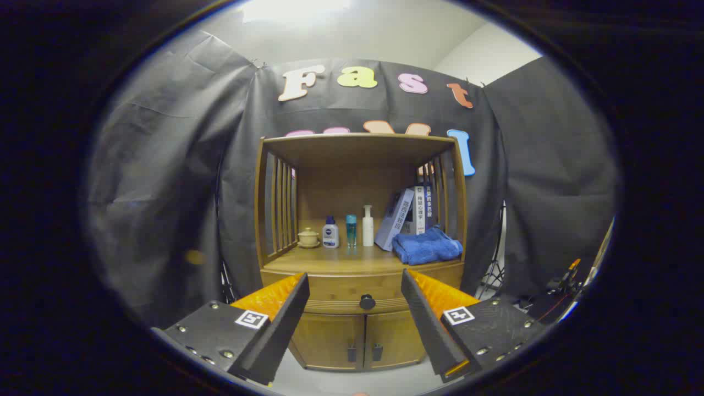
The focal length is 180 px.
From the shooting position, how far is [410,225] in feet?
2.150

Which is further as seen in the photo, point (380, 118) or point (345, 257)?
point (380, 118)

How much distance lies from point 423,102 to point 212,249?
142.8 centimetres

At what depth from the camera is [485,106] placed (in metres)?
0.842

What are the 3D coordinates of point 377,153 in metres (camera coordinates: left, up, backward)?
(-0.074, 0.202, -0.583)

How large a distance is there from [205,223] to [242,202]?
240 mm

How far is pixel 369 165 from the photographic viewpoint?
72.6cm

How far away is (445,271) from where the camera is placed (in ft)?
1.348

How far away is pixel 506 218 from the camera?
85.1cm

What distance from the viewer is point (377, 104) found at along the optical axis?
2.625 feet

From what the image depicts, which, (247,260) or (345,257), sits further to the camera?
(247,260)

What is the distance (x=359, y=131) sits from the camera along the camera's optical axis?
80.4 centimetres

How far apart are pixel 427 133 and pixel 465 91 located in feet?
2.142

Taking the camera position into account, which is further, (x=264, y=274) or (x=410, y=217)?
(x=410, y=217)

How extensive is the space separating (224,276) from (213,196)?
0.482 metres

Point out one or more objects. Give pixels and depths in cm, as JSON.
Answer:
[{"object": "round dark knob", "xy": [367, 301], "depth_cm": 38.2}, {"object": "folded blue towel", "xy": [427, 246], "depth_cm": 45.1}, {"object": "small lidded cup", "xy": [308, 237], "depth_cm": 67.1}, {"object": "wooden cabinet", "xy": [360, 330], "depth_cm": 41.0}, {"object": "countertop", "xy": [341, 258], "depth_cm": 54.7}]

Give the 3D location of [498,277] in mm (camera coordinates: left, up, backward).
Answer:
(-1072, -620, -917)

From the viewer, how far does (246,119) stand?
721 millimetres
